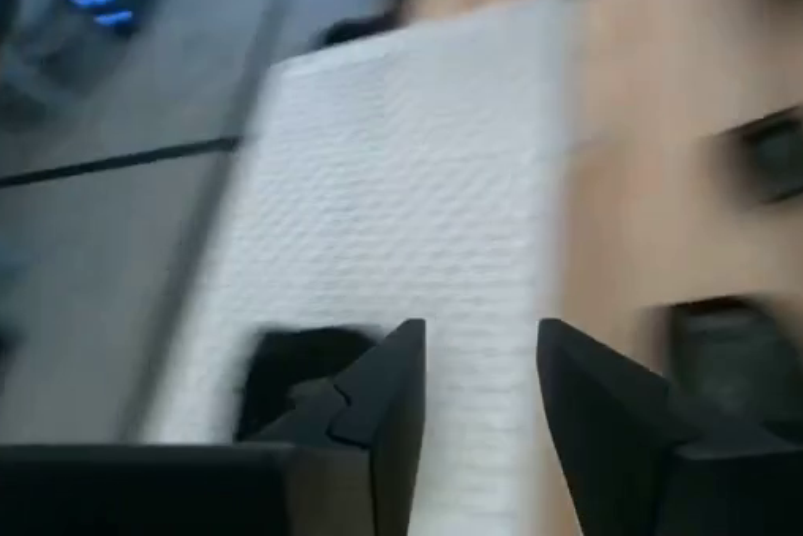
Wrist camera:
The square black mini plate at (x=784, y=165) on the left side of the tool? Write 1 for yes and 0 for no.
0
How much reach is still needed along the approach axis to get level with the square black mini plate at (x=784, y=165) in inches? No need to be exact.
9 inches.
